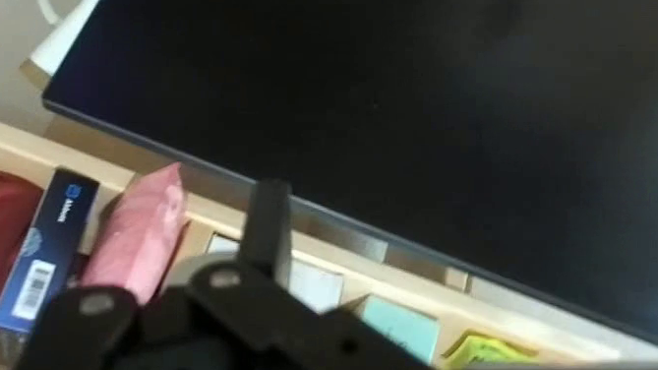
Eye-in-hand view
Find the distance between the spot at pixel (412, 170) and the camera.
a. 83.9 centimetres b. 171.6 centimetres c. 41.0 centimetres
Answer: c.
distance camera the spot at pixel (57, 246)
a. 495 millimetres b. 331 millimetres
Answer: a.
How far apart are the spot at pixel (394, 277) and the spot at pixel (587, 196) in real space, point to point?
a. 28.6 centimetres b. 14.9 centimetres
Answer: b.
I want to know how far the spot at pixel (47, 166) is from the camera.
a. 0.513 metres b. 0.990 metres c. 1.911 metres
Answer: a.
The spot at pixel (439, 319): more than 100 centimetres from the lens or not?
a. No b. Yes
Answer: a.
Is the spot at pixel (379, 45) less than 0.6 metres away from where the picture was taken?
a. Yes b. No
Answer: a.
